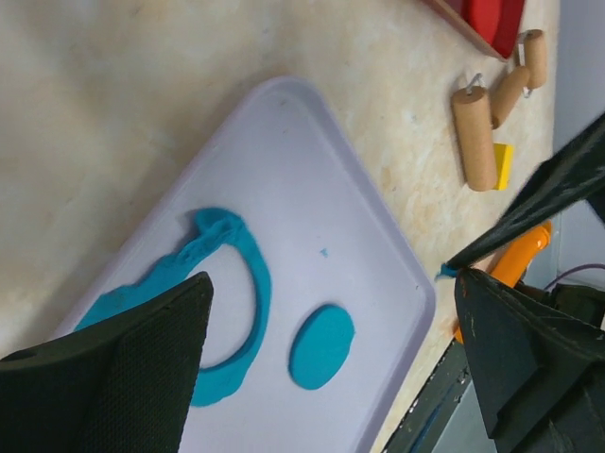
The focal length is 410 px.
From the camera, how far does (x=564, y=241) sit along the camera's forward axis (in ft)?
2.586

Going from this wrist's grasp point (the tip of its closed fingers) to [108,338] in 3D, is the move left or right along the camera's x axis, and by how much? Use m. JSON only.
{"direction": "left", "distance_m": 0.053}

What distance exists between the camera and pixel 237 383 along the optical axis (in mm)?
248

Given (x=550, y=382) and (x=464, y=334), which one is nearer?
(x=550, y=382)

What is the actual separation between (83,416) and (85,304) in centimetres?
11.7

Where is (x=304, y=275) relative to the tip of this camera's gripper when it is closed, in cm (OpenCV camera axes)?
(-1.1, 1.3, 12.2)

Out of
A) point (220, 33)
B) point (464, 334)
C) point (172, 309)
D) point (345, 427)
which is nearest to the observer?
point (172, 309)

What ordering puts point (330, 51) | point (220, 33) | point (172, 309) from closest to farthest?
point (172, 309), point (220, 33), point (330, 51)

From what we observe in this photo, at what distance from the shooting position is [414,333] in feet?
1.332

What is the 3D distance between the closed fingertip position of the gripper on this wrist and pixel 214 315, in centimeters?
10.2

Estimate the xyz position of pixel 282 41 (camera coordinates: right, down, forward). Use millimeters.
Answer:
(-11, -99, 219)

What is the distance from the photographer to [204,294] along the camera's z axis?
13.7cm

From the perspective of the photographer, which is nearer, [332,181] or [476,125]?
[332,181]

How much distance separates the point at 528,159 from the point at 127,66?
55.9 centimetres

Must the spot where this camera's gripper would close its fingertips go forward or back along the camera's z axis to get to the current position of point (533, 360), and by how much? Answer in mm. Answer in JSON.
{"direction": "back", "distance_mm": 61}

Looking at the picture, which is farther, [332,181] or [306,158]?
[332,181]

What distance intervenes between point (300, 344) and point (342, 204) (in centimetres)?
10.0

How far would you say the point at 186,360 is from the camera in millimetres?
122

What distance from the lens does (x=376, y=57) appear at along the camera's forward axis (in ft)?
0.908

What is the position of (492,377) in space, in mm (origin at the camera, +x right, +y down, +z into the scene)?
(53, 42, 109)

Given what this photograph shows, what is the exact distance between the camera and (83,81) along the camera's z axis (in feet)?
0.528

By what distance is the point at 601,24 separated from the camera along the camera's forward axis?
53.6cm

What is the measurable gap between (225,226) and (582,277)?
2.857 feet

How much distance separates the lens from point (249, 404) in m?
0.260

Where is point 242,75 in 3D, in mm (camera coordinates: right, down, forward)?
(-30, -76, 208)

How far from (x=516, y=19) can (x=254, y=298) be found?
0.372 metres

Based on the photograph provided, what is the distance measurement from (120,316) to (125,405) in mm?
23
